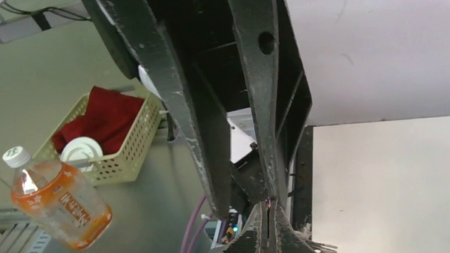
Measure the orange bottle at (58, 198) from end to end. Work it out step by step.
Actual size ≈ 19.5 cm
Edges: (3, 154), (101, 232)
Apparent size = √((101 - 3)² + (232 - 154)²) = 125 px
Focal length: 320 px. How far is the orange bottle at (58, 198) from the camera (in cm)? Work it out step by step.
Depth = focal length · actual size / apparent size = 320 · 19.5 / 125 = 49.9 cm
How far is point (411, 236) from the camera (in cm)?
49.1
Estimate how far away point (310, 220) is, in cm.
54.7
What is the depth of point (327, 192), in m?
0.58
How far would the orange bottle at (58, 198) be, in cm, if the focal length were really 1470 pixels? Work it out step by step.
Depth = focal length · actual size / apparent size = 1470 · 19.5 / 125 = 229.3 cm
